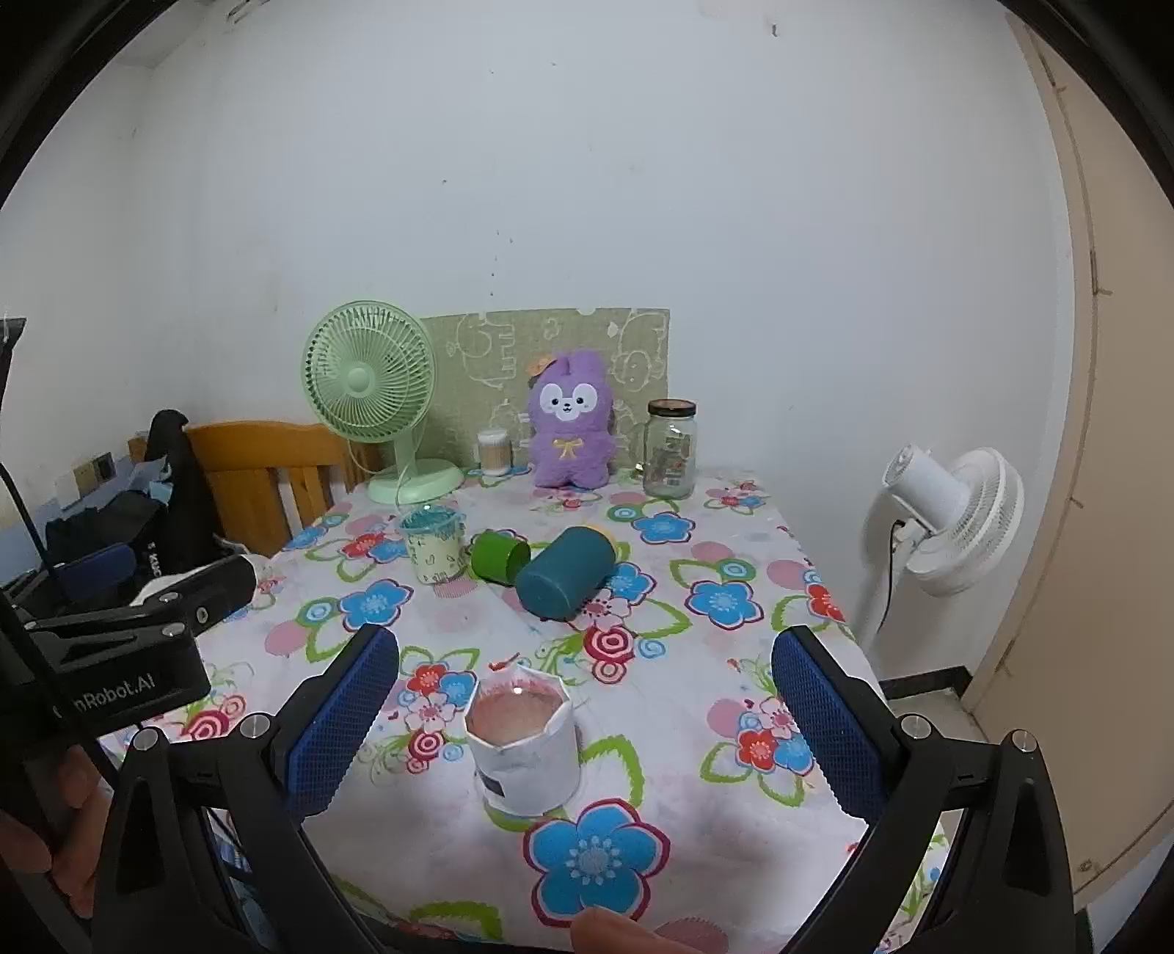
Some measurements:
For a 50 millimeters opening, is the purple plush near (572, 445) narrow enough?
no
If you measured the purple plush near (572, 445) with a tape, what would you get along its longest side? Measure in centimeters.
21.7 centimeters
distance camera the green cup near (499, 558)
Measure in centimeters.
46.0 centimeters
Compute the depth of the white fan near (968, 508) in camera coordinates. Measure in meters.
0.561 meters
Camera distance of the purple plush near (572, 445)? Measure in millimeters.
697 millimeters
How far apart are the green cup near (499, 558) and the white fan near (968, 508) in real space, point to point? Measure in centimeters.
74.7 centimeters
